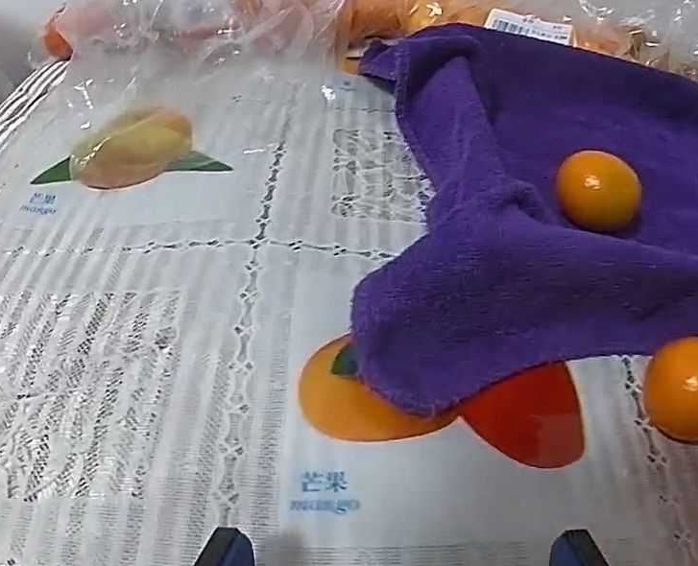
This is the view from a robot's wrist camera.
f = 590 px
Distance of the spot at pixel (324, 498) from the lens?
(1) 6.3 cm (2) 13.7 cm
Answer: (2) 13.7 cm
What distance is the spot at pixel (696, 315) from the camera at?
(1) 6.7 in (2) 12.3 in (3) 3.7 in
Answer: (1) 6.7 in
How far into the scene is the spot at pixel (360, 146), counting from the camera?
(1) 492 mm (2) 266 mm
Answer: (2) 266 mm
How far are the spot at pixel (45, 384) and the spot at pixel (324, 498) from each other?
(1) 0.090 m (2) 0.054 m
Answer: (1) 0.090 m
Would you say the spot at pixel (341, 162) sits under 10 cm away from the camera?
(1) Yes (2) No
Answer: (2) No
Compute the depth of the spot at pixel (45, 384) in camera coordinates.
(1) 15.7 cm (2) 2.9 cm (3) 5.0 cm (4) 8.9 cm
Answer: (1) 15.7 cm
